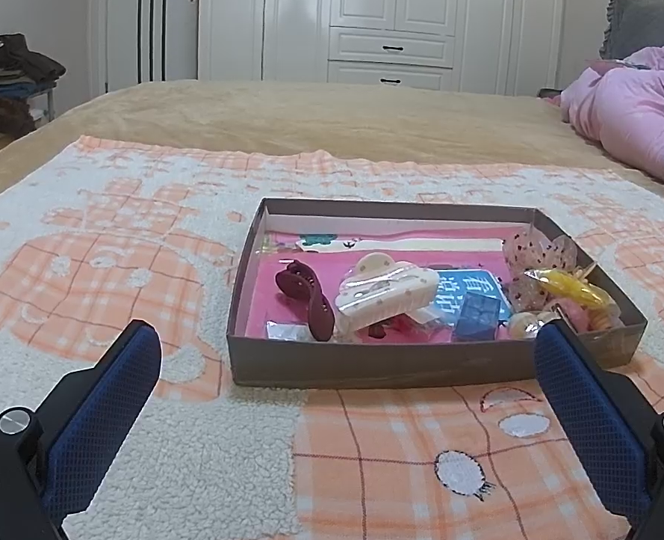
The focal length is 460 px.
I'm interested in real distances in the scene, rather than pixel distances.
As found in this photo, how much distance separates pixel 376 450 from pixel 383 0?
277.9 centimetres

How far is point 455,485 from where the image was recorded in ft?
0.718

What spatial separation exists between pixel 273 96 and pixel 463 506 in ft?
4.412

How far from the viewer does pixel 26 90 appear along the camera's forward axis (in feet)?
5.729

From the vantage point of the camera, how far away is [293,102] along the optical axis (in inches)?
48.87

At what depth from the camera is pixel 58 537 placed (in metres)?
0.047

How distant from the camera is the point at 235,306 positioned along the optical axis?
309 mm

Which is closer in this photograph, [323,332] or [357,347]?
[357,347]

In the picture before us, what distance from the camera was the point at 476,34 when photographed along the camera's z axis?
254.4 cm

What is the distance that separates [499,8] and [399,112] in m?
1.962

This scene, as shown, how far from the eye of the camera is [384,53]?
8.464ft

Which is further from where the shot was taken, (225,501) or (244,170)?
(244,170)

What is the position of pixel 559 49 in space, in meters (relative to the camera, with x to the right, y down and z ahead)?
(1.564, -1.455, 2.605)

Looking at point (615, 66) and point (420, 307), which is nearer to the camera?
point (420, 307)

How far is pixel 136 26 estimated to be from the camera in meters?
2.790

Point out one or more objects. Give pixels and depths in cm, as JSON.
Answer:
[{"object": "orange-checked blanket", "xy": [383, 508], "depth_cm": 20.6}]

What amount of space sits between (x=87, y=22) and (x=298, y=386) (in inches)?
139.90

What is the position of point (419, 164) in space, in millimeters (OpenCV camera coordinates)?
(146, -174, 745)
